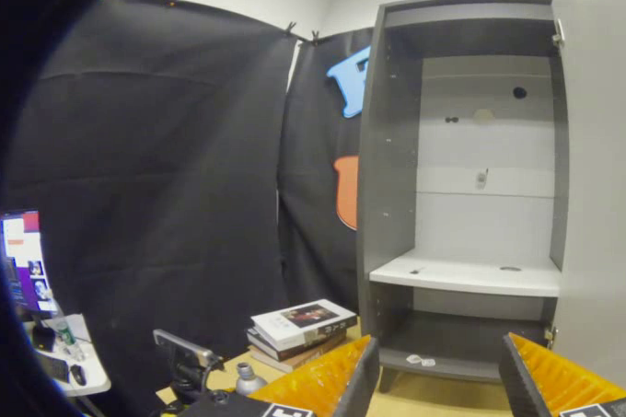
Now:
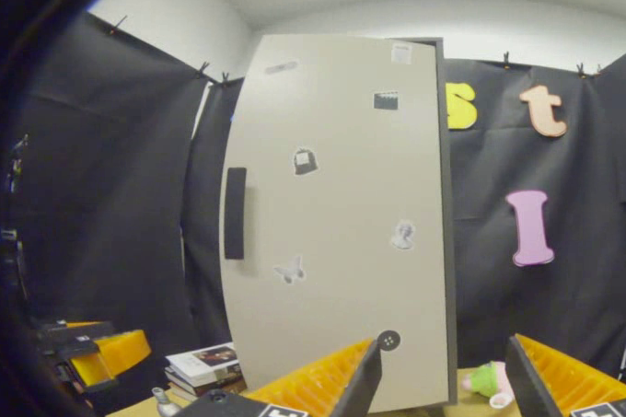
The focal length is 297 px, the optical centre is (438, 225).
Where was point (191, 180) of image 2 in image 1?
[287, 136]
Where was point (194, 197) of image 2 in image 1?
[291, 152]
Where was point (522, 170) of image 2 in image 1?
out of view
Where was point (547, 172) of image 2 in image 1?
out of view
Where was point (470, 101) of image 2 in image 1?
hidden
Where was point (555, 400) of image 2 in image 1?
on the gripper
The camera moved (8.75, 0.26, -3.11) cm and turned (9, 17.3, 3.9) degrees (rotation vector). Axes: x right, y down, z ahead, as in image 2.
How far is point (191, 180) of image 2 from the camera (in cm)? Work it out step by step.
Same point in image 1: (287, 136)
Lens distortion: too large to triangulate
Estimated depth ≈ 92.1 cm
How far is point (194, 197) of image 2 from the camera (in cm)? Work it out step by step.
Same point in image 1: (291, 152)
Lens distortion: too large to triangulate
Estimated depth ≈ 92.0 cm
